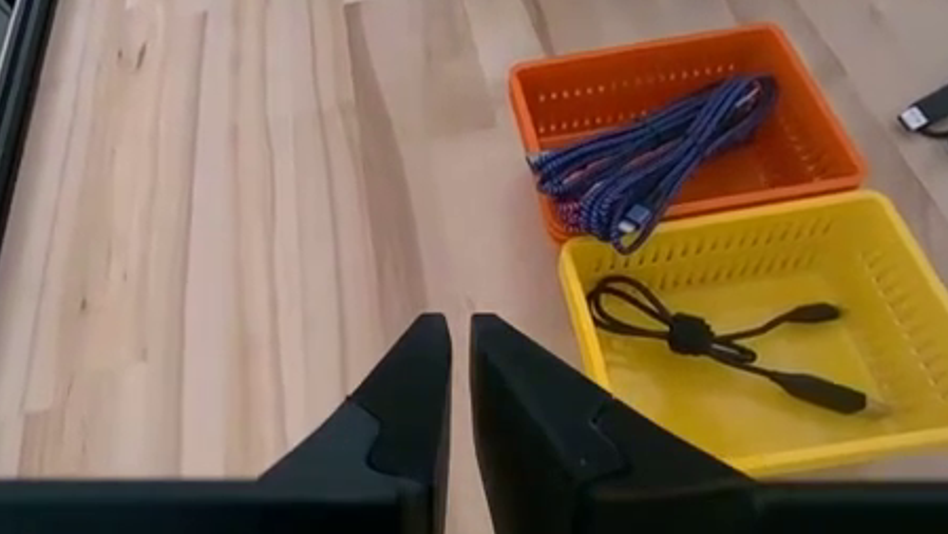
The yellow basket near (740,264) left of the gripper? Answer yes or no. No.
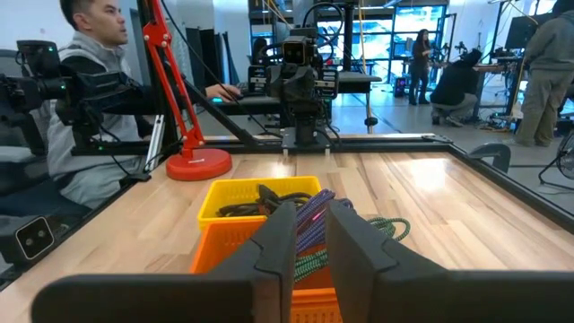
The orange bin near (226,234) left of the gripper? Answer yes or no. Yes.
